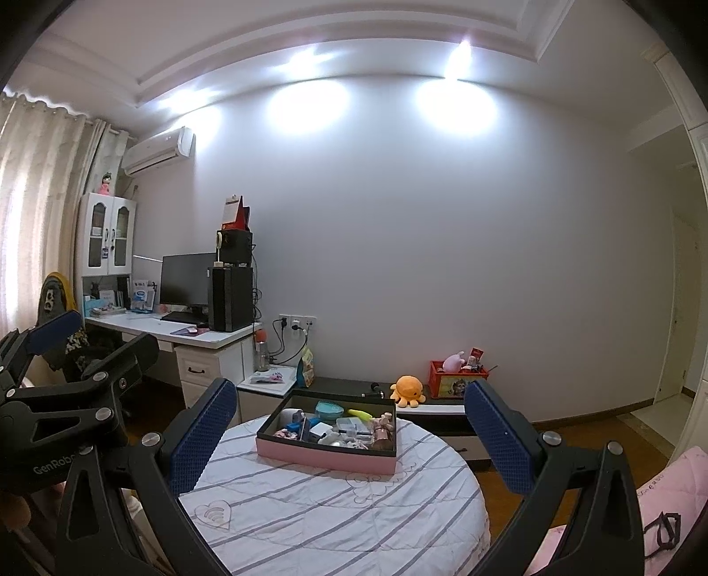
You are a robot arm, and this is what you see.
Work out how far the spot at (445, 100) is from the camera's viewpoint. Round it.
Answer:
Roughly 1.42 m.
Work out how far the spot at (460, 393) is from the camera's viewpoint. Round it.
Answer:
Roughly 1.39 m.
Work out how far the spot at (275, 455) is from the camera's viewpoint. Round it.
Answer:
Roughly 0.47 m.
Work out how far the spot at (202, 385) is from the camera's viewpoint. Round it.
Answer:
Roughly 1.25 m.
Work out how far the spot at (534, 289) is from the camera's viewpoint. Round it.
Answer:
Roughly 1.47 m.
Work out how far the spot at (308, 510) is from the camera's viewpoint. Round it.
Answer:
Roughly 0.35 m.
